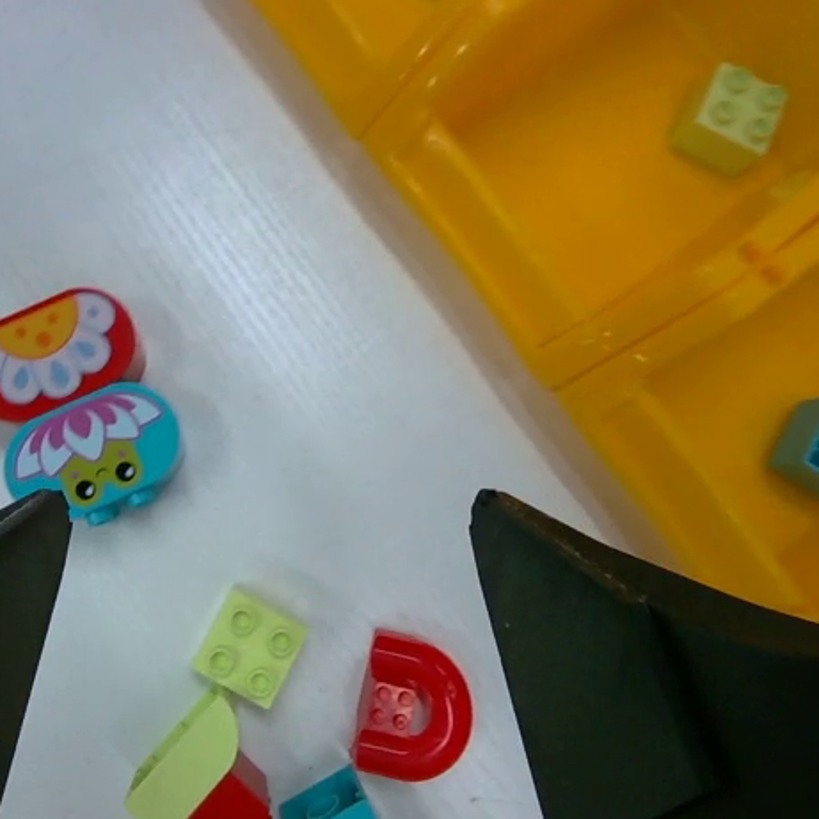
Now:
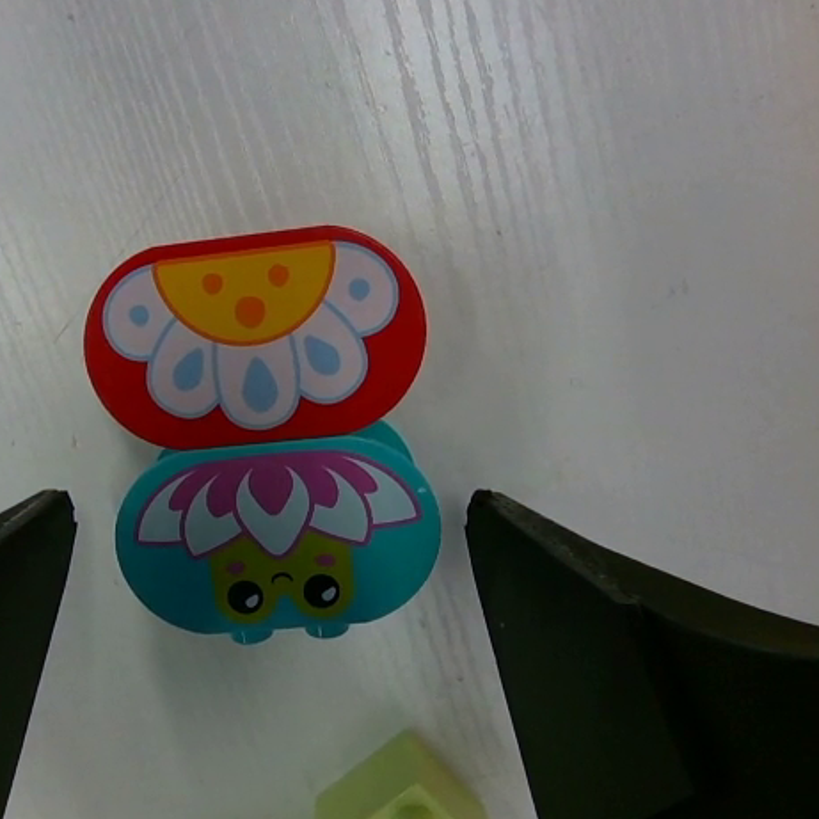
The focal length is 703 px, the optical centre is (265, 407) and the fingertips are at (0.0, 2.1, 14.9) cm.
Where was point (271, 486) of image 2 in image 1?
[80, 423]
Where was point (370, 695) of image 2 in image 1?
[196, 551]
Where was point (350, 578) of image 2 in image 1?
[138, 458]
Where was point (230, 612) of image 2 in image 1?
[79, 501]
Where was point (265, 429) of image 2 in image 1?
[68, 395]
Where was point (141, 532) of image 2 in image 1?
[18, 472]
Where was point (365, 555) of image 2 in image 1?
[141, 443]
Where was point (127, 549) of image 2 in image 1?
[13, 484]
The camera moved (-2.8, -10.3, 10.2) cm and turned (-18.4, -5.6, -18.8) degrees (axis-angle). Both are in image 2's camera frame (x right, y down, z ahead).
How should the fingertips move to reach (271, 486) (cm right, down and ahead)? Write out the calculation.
Same point in image 1: (80, 423)
Lens distortion: small
Without the rotation = (80, 423) rotated by (18.4, 5.6, 18.8) degrees = (185, 144)
Disparity in y = 144 - 486 = -342 px
Pixels from centre = 144 - 407 = -263 px
Depth = (focal length * move down - pixels from centre * move ahead) / disparity = (703 * (-10.3) - (-263) * 10.2) / (-342) = (-7240.9 - (-2682.6)) / (-342) = -4558.3 / (-342) = 13.3 cm
Right of the camera = (x - centre x) * depth / focal length = (271 - 265) * 13.3 / 703 = 0.1 cm
Down from the camera = (y - centre y) * depth / focal length = (486 - 407) * 13.3 / 703 = 1.5 cm
From the fingertips = (right, down, depth) - fingertips = (0.1, 1.5, 13.3) - (0.0, 2.1, 14.9) = (0.1, -0.6, -1.6) cm
If I closed now, would that point be between the fingertips? maybe
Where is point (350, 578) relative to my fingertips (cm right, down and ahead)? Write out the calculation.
Same point in image 1: (138, 458)
Lens distortion: small
Without the rotation = (138, 458) rotated by (18.4, 5.6, 18.8) degrees = (232, 199)
Disparity in y = 199 - 578 = -379 px
Pixels from centre = 199 - 407 = -208 px
Depth = (focal length * move down - pixels from centre * move ahead) / disparity = (703 * (-10.3) - (-208) * 10.2) / (-379) = (-7240.9 - (-2121.6)) / (-379) = -5119.3 / (-379) = 13.5 cm
Right of the camera = (x - centre x) * depth / focal length = (350 - 265) * 13.5 / 703 = 1.6 cm
Down from the camera = (y - centre y) * depth / focal length = (578 - 407) * 13.5 / 703 = 3.3 cm
From the fingertips = (right, down, depth) - fingertips = (1.6, 3.3, 13.5) - (0.0, 2.1, 14.9) = (1.6, 1.2, -1.4) cm
If I closed now, would that point be between the fingertips? yes
